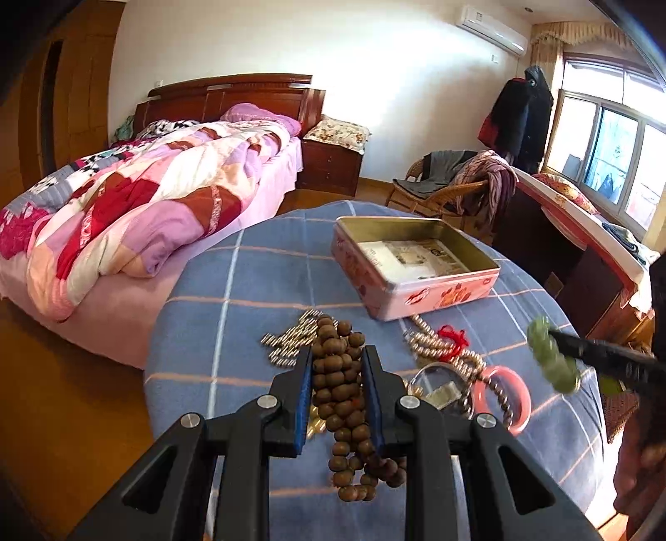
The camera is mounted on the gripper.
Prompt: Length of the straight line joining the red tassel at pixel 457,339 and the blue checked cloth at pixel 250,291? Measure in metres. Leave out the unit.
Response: 0.219

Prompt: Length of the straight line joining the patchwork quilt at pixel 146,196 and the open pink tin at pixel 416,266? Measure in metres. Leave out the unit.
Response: 0.756

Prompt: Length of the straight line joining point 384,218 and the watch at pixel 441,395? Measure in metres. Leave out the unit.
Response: 0.258

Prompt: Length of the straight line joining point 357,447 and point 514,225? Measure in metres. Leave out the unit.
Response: 1.783

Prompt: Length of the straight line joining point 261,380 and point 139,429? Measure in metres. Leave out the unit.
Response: 0.735

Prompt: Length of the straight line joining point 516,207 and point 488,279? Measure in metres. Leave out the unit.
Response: 1.503

